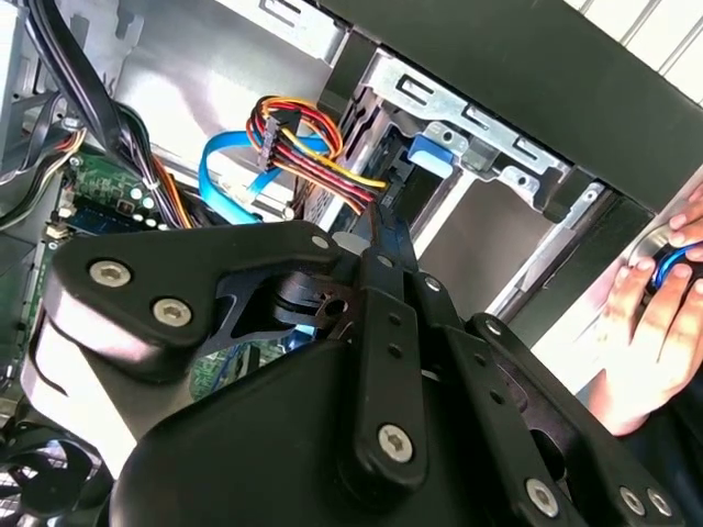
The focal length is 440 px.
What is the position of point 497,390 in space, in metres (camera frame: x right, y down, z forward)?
(0.030, 0.026, 0.088)

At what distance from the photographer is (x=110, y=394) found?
66 mm

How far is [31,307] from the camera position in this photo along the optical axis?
1.156ft

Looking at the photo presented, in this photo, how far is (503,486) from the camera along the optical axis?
6.7cm

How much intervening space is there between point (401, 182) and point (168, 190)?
0.152 metres

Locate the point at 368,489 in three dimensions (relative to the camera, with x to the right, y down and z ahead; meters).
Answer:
(0.003, 0.032, 0.061)

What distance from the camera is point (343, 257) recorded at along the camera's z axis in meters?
0.128

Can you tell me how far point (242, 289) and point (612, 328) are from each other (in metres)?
0.395

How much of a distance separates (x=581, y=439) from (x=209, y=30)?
0.294m

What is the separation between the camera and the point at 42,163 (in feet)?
0.944

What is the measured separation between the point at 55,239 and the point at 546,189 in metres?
0.314

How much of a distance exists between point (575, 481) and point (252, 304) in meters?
0.083

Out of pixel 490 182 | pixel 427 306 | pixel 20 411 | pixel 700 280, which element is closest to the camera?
pixel 427 306

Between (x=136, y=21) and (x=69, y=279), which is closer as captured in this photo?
(x=69, y=279)

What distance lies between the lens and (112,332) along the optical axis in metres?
0.066

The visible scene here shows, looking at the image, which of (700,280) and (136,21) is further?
(700,280)

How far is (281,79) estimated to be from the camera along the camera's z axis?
292 mm

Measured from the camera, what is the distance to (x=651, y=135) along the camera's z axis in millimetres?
146

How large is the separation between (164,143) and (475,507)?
12.12 inches

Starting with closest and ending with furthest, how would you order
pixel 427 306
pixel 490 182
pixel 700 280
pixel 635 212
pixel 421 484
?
pixel 421 484 → pixel 427 306 → pixel 635 212 → pixel 490 182 → pixel 700 280

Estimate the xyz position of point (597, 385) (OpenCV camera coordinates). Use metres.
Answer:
(0.292, 0.149, 0.511)

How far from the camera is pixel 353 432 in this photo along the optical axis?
0.212 ft

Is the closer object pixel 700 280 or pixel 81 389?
pixel 81 389
